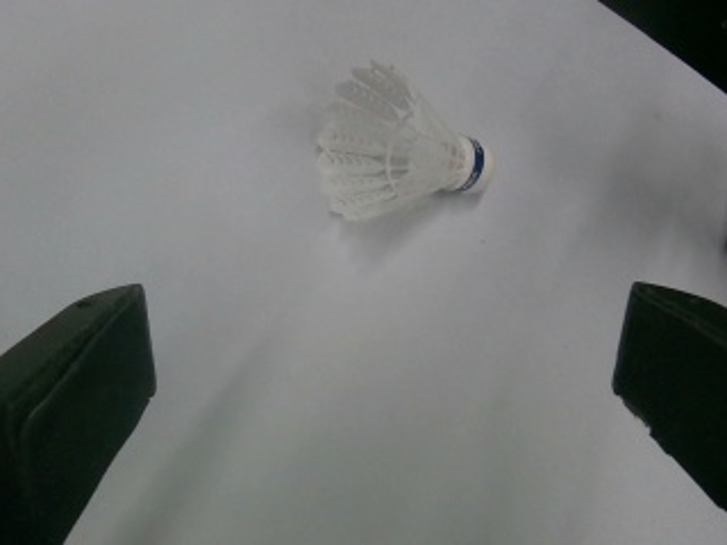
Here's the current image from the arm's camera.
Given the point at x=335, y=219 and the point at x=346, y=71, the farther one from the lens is the point at x=346, y=71.
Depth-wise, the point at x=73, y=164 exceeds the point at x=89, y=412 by 11 cm.
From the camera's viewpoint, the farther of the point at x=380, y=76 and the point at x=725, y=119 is the point at x=725, y=119.
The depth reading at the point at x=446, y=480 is 18 cm.
